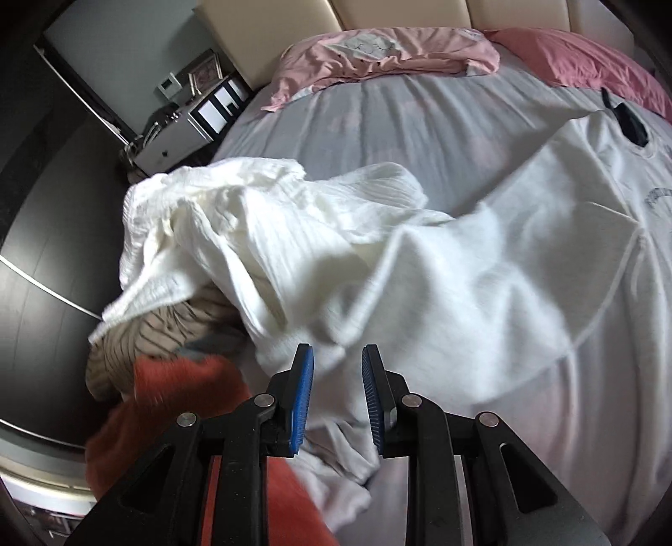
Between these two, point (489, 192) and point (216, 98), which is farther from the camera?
point (216, 98)

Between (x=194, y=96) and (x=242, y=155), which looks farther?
(x=194, y=96)

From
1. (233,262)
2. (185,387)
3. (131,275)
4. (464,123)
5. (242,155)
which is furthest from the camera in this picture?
(242,155)

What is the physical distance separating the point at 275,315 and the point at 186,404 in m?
0.080

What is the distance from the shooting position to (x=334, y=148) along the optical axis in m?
0.373

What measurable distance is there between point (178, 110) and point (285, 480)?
1.225 meters

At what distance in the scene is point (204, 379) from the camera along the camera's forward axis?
0.128m

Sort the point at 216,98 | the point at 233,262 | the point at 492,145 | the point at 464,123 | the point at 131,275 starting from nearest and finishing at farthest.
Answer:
the point at 233,262 < the point at 131,275 < the point at 492,145 < the point at 464,123 < the point at 216,98

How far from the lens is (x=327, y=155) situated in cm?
37.0

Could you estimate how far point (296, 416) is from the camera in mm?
72

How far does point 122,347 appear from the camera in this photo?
14.6cm

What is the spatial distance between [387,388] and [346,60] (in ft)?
2.410

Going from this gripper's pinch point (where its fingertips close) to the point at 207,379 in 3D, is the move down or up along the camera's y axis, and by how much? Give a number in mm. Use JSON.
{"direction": "down", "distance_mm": 25}

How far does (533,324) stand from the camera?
168 millimetres

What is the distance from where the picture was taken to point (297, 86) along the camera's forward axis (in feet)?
1.772

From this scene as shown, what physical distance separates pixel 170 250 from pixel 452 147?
0.365 meters

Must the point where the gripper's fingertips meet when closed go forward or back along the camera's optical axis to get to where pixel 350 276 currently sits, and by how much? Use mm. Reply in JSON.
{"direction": "forward", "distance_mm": 35}

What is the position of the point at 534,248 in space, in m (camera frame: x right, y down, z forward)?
(0.197, -0.030, 0.193)

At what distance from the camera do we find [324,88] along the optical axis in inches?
21.06

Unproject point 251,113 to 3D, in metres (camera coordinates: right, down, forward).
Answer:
(-0.256, -0.512, 0.642)

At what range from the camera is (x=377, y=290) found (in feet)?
0.441

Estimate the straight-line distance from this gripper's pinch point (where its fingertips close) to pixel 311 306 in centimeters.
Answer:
3.1

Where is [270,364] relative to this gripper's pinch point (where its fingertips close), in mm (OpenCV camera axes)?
(-38, 17, 13)

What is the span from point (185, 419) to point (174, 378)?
7.8 cm

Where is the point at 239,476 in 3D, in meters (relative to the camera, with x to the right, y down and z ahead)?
(-0.023, 0.047, 0.044)

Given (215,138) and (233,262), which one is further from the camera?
(215,138)

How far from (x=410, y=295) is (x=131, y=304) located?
0.787 feet
